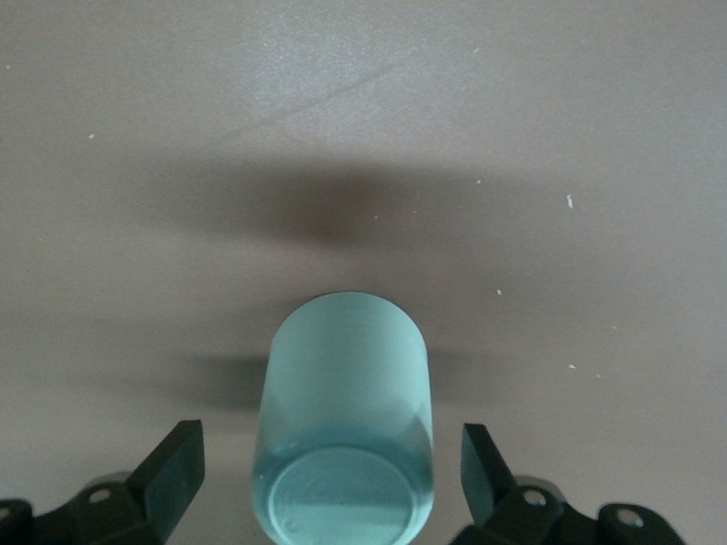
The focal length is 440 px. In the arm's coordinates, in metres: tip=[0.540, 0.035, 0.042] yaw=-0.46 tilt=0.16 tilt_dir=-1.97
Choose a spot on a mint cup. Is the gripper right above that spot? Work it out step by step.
Mint cup: at (342, 471)
Where the gripper would land: (337, 434)
Error right in the image ~ 0.003 m
Error up in the image ~ 0.014 m (measured in the arm's xy plane; from this camera angle, the point appears below the landing spot)
Image right, in the arm's axes = (cos(yaw), sin(yaw)) = (cos(-0.46), sin(-0.46)) = (0.896, -0.444)
Image up, in the arm's axes = (-sin(yaw), cos(yaw)) = (0.444, 0.896)
Move = error right * image right + error up * image up = 0.003 * (0.896, -0.444) + 0.014 * (0.444, 0.896) = (0.009, 0.011) m
New position = tip + move = (0.540, 0.035) + (0.009, 0.011) = (0.549, 0.046) m
Distance to move = sqrt(0.009**2 + 0.011**2) = 0.014 m
Lined up (within 0.02 m)? 0.014 < 0.02, so yes
